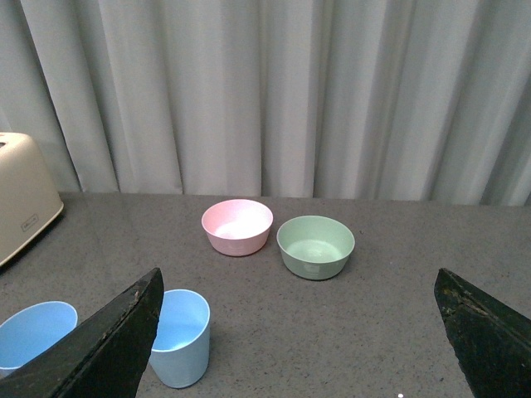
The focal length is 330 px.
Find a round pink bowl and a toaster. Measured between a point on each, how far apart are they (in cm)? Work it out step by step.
Round pink bowl: pixel (236, 224), depth ≈ 61.1 cm
Toaster: pixel (30, 201), depth ≈ 55.8 cm
Offset in the image plane ≈ 35.1 cm
Depth offset = 61.1 − 55.8 = 5.3 cm
Distance = √(offset in the image plane² + depth offset²) = √(35.1² + 5.3²) = 35.5 cm
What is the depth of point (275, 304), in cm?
45.5
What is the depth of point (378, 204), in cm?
68.9
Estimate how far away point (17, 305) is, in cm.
45.7
